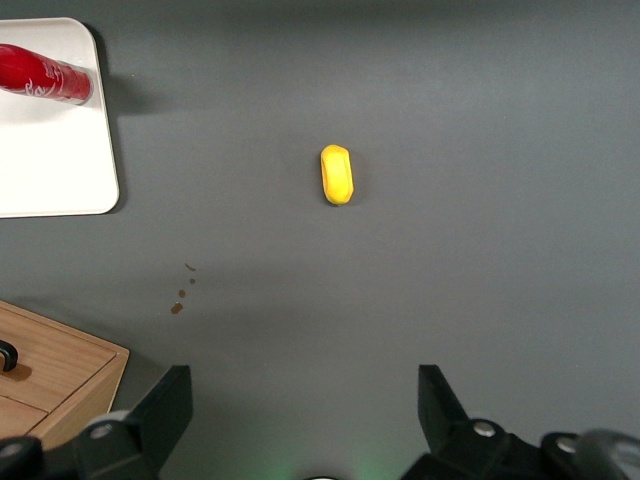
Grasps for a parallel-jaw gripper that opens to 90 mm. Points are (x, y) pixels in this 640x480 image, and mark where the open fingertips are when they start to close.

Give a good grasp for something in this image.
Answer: [[315, 177], [357, 171]]

